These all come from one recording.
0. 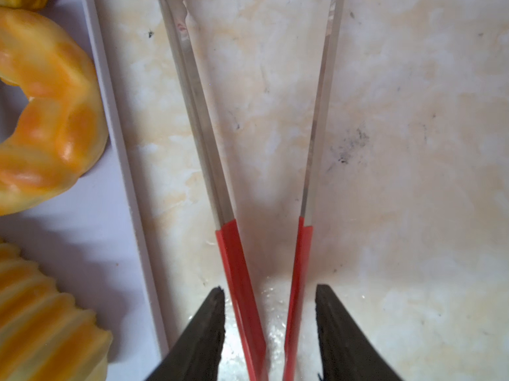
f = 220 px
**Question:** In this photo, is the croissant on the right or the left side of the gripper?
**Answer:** left

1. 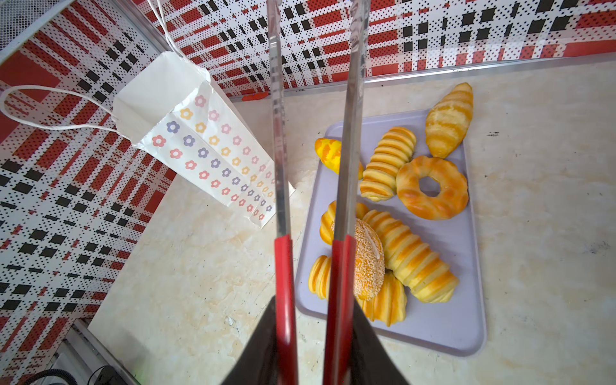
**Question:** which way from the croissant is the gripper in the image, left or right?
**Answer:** left

